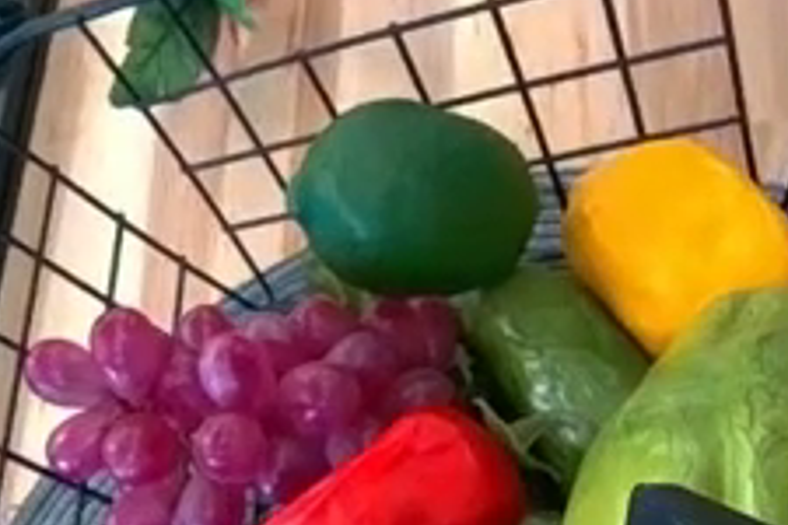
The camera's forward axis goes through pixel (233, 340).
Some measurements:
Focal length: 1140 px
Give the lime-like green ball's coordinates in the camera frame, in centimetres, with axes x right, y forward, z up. (4.3, 27.3, 3.4)
